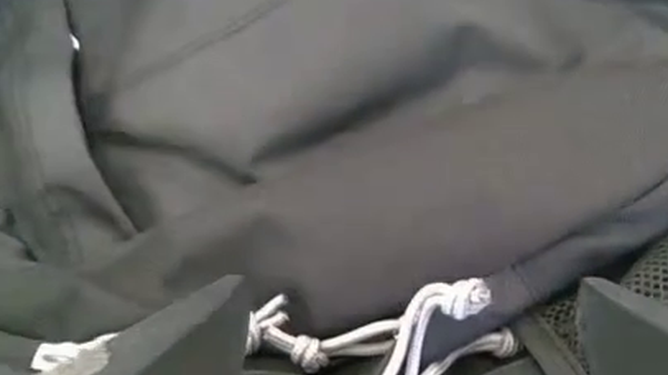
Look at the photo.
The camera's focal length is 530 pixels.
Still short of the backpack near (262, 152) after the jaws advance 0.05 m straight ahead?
yep

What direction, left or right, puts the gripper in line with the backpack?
left

